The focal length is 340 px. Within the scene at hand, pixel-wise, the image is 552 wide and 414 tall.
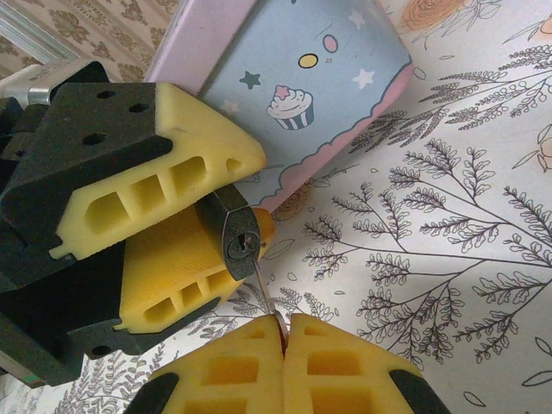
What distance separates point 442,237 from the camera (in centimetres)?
12.3

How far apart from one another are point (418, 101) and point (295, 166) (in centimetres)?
7.4

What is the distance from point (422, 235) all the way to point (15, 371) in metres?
0.139

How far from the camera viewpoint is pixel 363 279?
0.137m

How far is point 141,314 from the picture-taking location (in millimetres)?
107

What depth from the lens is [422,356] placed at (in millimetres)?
109

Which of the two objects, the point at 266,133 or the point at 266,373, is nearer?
the point at 266,373

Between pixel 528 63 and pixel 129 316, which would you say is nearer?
pixel 129 316

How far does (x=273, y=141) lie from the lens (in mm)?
131

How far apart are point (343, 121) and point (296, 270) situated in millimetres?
75

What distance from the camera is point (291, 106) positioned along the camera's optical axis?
0.121m

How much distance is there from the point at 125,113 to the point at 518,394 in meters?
0.130

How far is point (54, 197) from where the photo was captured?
0.241 ft

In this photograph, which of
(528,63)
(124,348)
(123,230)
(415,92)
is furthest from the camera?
(415,92)

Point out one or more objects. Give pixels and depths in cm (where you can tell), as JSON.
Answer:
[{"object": "thin key", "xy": [265, 289]}, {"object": "pale blue tin", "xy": [328, 78], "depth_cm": 11.4}, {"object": "small dark padlock", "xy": [234, 226], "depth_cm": 9.9}]

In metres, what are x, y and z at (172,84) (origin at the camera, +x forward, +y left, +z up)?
(0.108, 0.034, 0.039)

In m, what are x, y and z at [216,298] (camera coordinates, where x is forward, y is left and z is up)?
(0.127, 0.023, -0.035)

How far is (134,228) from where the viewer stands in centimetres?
9.0
